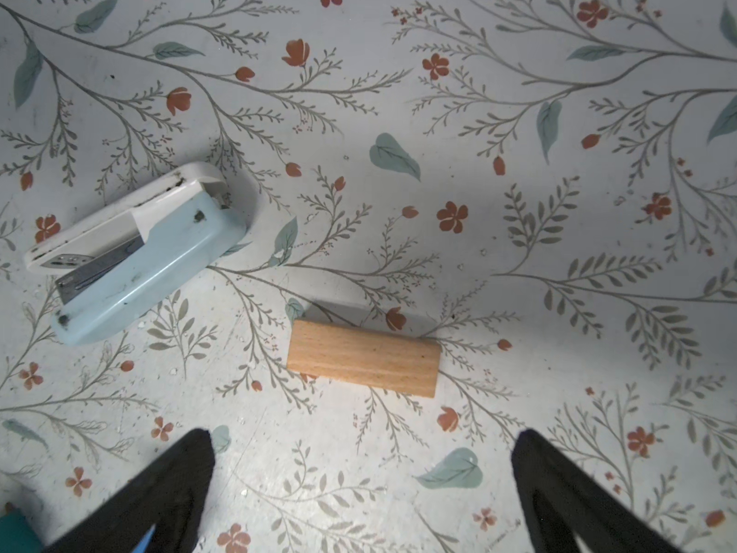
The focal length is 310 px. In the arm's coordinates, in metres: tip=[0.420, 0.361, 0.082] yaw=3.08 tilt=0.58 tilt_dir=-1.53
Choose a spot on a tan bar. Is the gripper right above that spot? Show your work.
Tan bar: at (363, 358)
Going straight down, the gripper lands at: (369, 385)
Error right in the picture ≈ -0.002 m
Error up in the picture ≈ 0.016 m
Picture right, in the arm's axes = (cos(yaw), sin(yaw)) = (cos(3.08), sin(3.08)) = (-0.998, 0.062)
Picture up, in the arm's axes = (-sin(yaw), cos(yaw)) = (-0.062, -0.998)
Move = error right * picture right + error up * picture up = -0.002 * (-0.998, 0.062) + 0.016 * (-0.062, -0.998) = (0.001, -0.016) m
Target = tip + move = (0.420, 0.361) + (0.001, -0.016) = (0.421, 0.345) m
Distance to move = sqrt(0.001^2 + (-0.016)^2) = 0.016 m
Lined up (within 0.02 m)? 0.016 < 0.02, so yes
